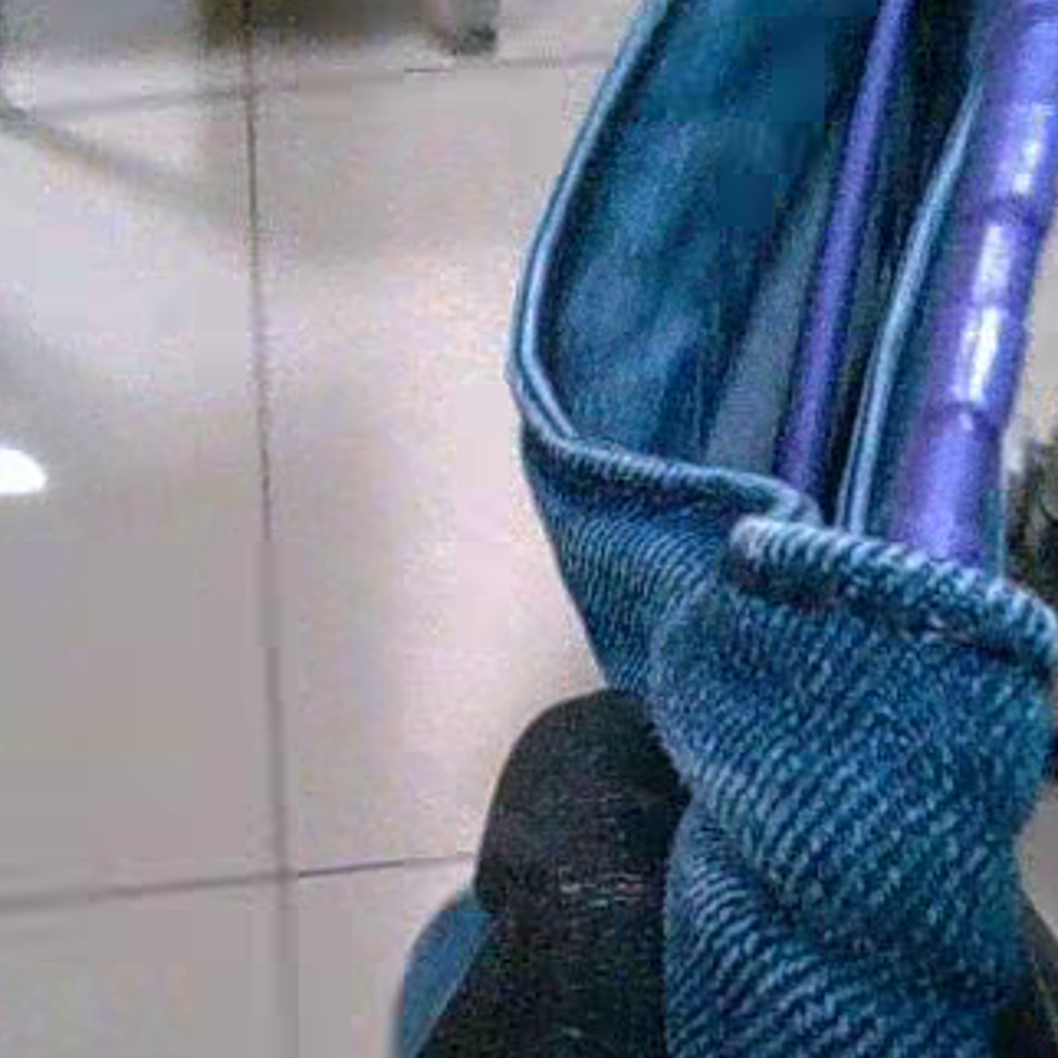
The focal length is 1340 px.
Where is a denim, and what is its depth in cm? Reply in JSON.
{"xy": [846, 685], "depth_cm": 5.8}
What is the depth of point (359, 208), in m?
0.918
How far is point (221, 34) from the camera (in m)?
0.948
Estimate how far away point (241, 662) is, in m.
0.843
